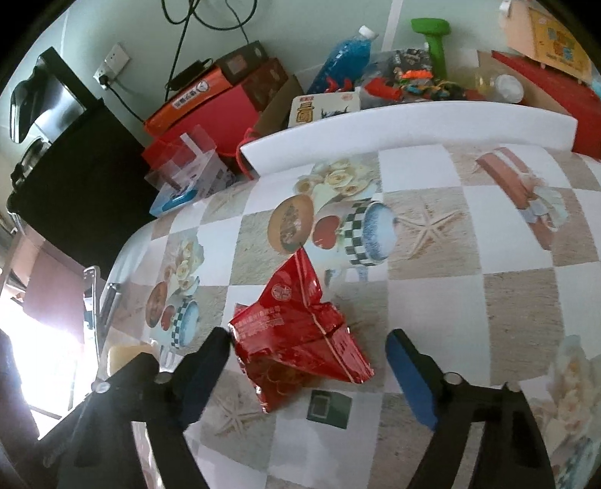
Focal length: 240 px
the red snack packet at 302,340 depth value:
93 millimeters.
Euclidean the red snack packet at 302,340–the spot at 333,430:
63 millimeters.
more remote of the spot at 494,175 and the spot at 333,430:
The spot at 494,175.
